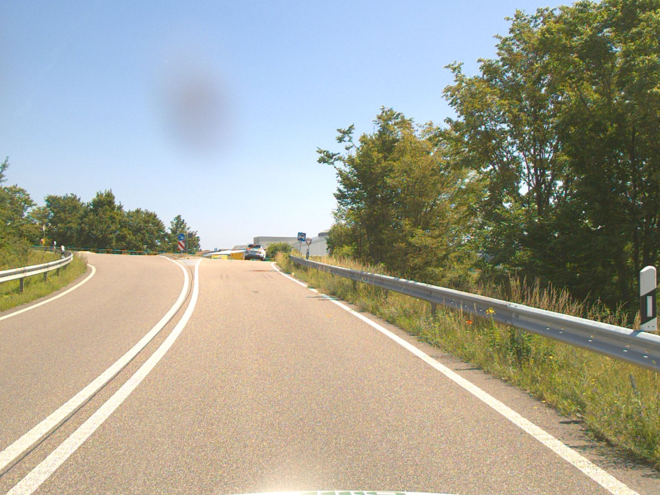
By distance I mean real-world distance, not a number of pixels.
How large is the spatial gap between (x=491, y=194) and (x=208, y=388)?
15.7 metres

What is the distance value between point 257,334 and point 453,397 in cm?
538

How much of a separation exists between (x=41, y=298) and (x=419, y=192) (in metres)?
19.6

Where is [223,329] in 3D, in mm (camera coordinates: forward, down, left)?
(12129, 1425, 1930)

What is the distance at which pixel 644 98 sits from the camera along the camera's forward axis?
12.3 meters

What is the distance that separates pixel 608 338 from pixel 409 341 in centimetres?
434

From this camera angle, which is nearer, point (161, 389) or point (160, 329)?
point (161, 389)

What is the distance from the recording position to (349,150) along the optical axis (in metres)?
35.2

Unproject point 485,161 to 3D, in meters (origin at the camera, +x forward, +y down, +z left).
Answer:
(20.53, -2.51, -4.75)

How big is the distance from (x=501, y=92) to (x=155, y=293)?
12.2 m

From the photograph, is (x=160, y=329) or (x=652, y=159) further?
(x=652, y=159)

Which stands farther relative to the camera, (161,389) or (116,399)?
(161,389)

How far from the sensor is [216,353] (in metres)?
9.56

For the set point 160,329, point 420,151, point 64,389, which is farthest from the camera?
point 420,151

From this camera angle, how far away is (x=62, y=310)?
51.8 ft

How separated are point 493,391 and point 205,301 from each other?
12.1 meters

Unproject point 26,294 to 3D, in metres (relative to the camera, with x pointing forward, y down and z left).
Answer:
(18.74, 1.25, 8.58)

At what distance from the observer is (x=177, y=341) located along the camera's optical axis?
1072 cm

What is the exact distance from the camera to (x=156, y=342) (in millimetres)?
10605

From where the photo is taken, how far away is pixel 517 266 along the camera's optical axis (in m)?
17.1

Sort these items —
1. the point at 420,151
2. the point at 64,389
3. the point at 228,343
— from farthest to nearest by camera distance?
the point at 420,151, the point at 228,343, the point at 64,389

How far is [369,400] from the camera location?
6.69 meters

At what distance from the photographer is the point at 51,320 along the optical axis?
45.2ft
